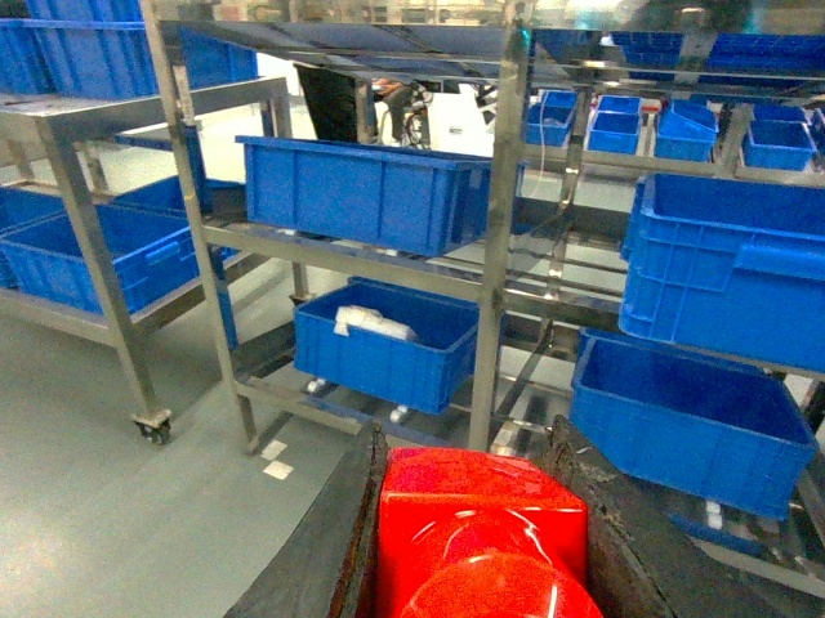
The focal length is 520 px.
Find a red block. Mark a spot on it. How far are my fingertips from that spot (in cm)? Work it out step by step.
Where the fingertips would meet: pixel (465, 437), depth ≈ 10.1 cm
Red block: pixel (480, 522), depth ≈ 7.4 cm
Forward = object depth - fingertip depth = 7.4 - 10.1 = -2.7 cm
Right of the fingertips ≈ 0.0 cm
Down from the fingertips ≈ 0.6 cm
Distance = √(forward² + right² + down²) = √((-2.7)² + 0.0² + 0.6²) = 2.8 cm
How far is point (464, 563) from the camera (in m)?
0.071
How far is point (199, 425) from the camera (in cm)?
154.4
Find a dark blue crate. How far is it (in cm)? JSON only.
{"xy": [368, 192], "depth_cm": 95.9}
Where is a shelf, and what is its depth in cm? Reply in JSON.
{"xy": [502, 219], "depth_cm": 80.2}
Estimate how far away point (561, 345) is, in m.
1.667
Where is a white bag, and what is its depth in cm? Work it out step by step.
Pixel: (375, 323)
Opposite edges: (335, 319), (408, 326)
Size in pixels = √((408 - 335)² + (326 - 319)²) = 73 px
Physical size ≈ 17.3 cm
Distance from the camera = focal length × physical size / size in pixels = 520 × 17.3 / 73 = 123.2 cm
